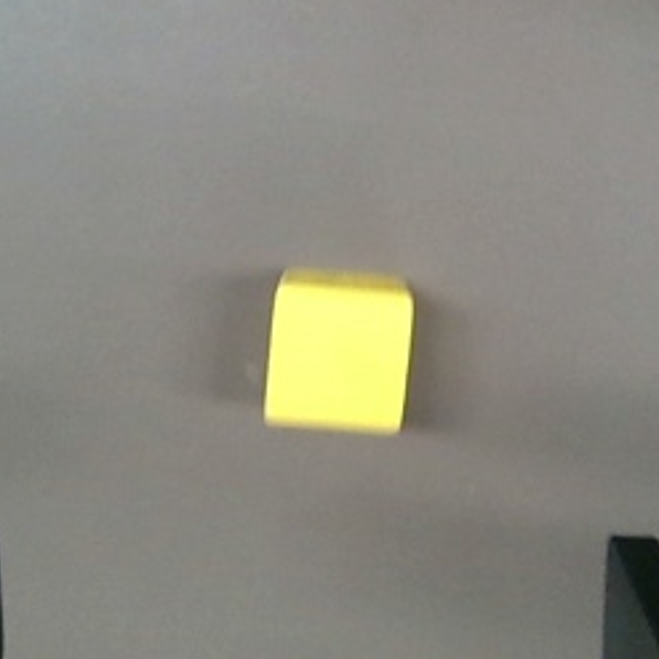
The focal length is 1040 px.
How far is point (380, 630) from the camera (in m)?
0.423
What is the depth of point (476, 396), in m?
0.419
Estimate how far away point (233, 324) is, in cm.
41.9
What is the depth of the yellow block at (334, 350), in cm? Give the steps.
Actual size ≈ 5.0 cm
Edge pixels: (269, 345), (408, 357)
Size in the image = √((408 − 269)² + (357 − 345)²) = 140 px
Depth = focal length × actual size ÷ size in the image = 1040 × 5.0 ÷ 140 = 37.1 cm
